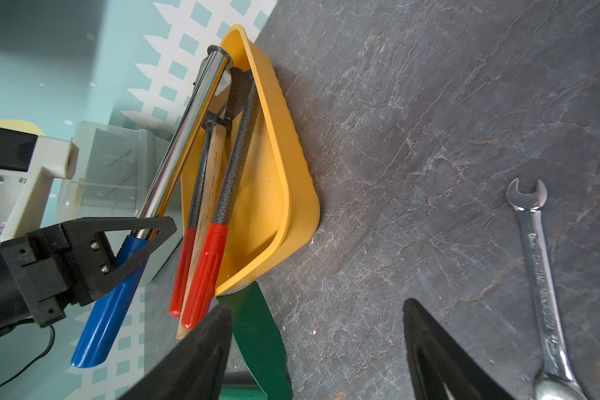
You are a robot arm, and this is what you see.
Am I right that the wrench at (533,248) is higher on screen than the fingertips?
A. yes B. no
A.
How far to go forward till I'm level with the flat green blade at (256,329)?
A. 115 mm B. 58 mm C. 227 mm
A.
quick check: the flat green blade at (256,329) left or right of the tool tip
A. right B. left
B.
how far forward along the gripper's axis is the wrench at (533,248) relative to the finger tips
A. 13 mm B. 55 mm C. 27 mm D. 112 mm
B.
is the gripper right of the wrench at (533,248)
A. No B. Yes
A.
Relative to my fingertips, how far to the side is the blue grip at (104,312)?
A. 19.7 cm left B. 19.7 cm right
A.
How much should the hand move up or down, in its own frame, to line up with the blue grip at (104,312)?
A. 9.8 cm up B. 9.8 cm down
B.
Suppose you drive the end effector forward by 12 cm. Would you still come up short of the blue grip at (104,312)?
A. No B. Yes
A.
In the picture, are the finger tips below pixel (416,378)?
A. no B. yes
A.
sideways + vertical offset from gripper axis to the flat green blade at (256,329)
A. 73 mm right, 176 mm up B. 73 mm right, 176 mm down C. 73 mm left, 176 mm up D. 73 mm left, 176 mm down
D.
